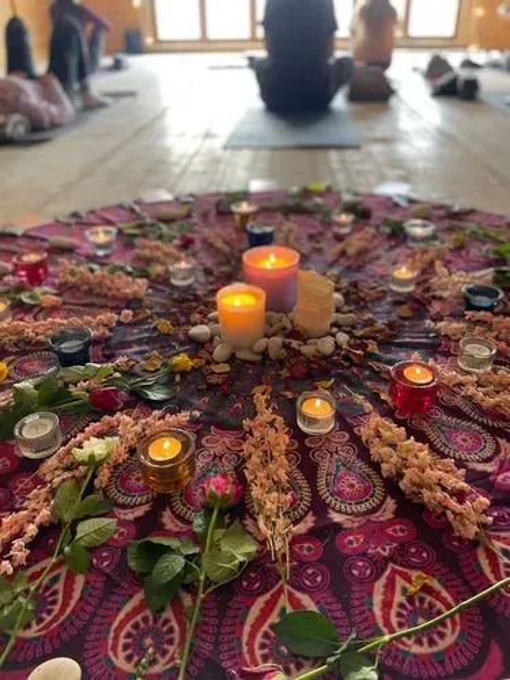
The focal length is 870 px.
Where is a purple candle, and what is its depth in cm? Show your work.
Pixel: (274, 275)
Opposite edges: (260, 248), (291, 310)
Apparent size = √((291 - 260)² + (310 - 248)²) = 69 px
Physical size ≈ 9.8 cm
Depth = focal length × physical size / apparent size = 870 × 9.8 / 69 = 123.6 cm
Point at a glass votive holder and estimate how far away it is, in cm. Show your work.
Pixel: (167, 460)
Opposite edges: (158, 493), (178, 429)
Apparent size = √((178 - 158)² + (493 - 429)²) = 67 px
Physical size ≈ 7.4 cm
Depth = focal length × physical size / apparent size = 870 × 7.4 / 67 = 96.1 cm
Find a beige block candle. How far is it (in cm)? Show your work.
Pixel: (314, 305)
Opposite edges: (314, 272), (314, 336)
Apparent size = 336 - 272 = 64 px
Physical size ≈ 8.5 cm
Depth = focal length × physical size / apparent size = 870 × 8.5 / 64 = 115.5 cm
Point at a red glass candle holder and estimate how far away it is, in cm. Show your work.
Pixel: (414, 386)
Opposite edges: (412, 362), (415, 414)
Apparent size = √((415 - 412)² + (414 - 362)²) = 52 px
Physical size ≈ 6.2 cm
Depth = focal length × physical size / apparent size = 870 × 6.2 / 52 = 103.7 cm
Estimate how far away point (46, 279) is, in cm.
139.2
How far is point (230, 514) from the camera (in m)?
0.938
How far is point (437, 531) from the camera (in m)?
0.922
